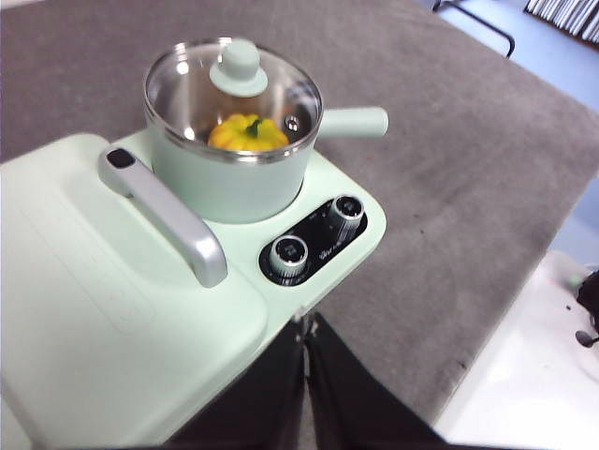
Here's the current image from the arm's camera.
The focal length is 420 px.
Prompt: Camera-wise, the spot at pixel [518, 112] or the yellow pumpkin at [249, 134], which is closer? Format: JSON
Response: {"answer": "yellow pumpkin at [249, 134]"}

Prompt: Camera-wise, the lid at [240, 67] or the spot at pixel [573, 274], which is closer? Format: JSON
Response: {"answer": "lid at [240, 67]"}

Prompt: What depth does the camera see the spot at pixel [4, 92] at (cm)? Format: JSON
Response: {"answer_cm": 52.2}

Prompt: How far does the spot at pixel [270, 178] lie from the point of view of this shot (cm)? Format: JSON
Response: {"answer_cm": 37.0}

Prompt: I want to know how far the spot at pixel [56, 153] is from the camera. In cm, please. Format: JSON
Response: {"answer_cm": 37.7}

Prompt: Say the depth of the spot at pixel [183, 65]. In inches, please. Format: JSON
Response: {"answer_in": 15.0}

